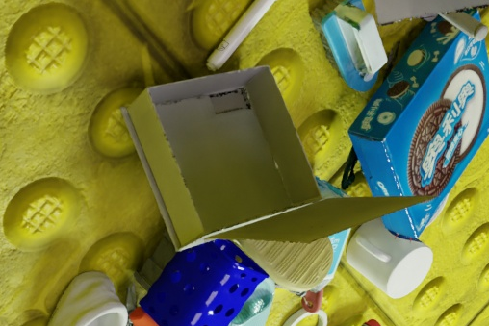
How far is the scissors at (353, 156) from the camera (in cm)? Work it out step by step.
Opposite edges: (398, 42), (345, 191)
Real span across the line of sight ≈ 20.6 cm
Span in the image = sqrt((398 - 345)^2 + (191 - 42)^2) = 158 px
Focal length ≈ 880 px
Depth = focal length * real span / span in the image = 880 * 20.6 / 158 = 114.7 cm
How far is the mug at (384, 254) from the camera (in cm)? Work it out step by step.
Opposite edges: (355, 231), (422, 282)
Real span across the line of sight ≈ 12.3 cm
Span in the image = sqrt((422 - 355)^2 + (282 - 231)^2) = 84 px
Depth = focal length * real span / span in the image = 880 * 12.3 / 84 = 128.9 cm
